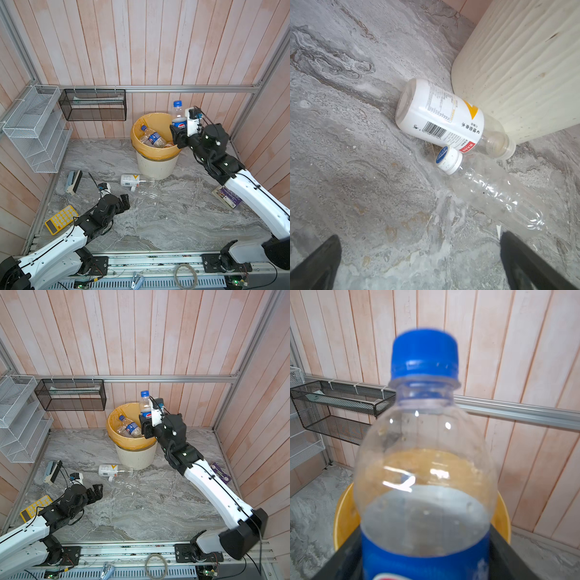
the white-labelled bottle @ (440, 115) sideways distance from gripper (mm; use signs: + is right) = 25
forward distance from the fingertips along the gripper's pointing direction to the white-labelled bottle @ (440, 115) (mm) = 121
